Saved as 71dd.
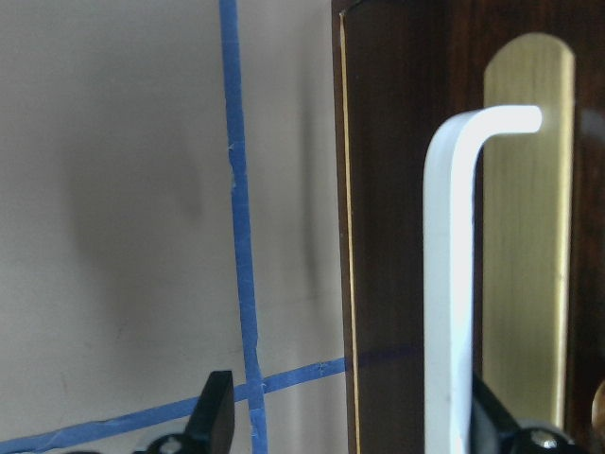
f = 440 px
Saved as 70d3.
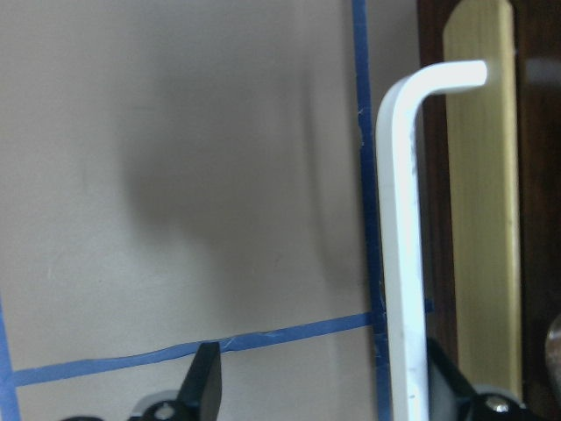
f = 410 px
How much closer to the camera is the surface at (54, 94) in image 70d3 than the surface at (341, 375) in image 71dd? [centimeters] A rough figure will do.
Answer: 6 cm
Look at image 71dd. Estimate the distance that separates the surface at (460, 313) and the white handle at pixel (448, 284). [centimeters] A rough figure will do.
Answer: approx. 1 cm
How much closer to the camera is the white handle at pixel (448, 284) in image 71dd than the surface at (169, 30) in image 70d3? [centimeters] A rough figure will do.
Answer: 12 cm
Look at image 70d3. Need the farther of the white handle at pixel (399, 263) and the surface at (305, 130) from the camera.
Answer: the surface at (305, 130)
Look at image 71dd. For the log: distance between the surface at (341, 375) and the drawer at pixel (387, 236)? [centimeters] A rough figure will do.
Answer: approx. 12 cm
